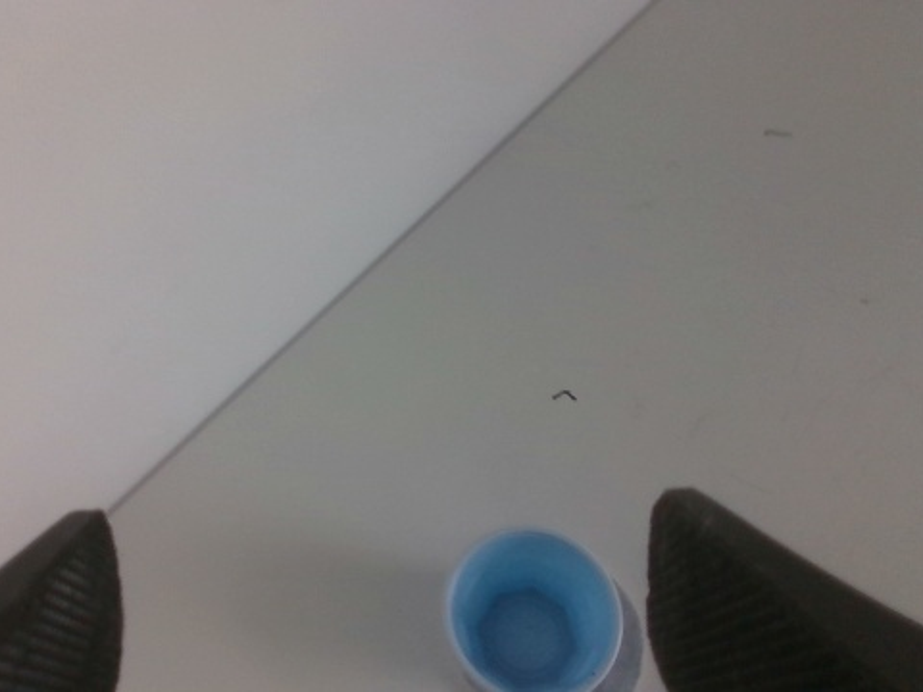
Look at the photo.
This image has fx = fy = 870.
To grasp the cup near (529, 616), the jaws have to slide right.
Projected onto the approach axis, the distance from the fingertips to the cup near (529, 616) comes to 25.9 centimeters.
